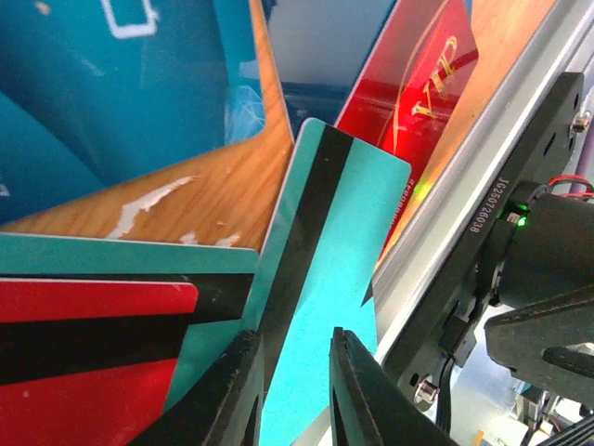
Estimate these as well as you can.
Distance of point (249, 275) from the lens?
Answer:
0.089 m.
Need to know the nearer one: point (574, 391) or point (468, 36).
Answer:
Point (574, 391) is the nearer one.
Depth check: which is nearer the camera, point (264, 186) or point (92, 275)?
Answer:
Going with point (92, 275).
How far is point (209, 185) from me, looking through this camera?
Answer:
0.074 m.
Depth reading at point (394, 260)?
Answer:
0.149 m.
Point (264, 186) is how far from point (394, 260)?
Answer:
Close to 0.084 m.
